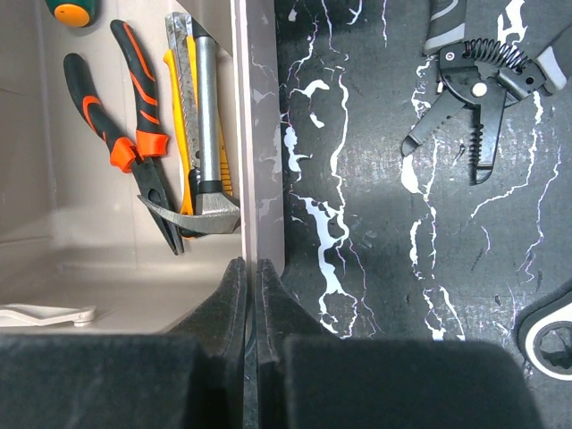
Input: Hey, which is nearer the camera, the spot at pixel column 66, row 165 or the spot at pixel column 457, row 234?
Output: The spot at pixel column 457, row 234
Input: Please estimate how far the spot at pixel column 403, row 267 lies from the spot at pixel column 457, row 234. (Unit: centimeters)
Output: 3.5 cm
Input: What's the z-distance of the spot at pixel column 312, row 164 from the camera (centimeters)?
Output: 24.7 cm
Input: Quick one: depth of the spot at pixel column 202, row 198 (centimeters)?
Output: 23.3 cm
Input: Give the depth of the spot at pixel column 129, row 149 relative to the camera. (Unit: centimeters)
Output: 24.8 cm
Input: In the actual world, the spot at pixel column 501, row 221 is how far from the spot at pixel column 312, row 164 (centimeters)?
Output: 11.2 cm
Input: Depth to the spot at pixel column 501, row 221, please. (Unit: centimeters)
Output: 22.3 cm
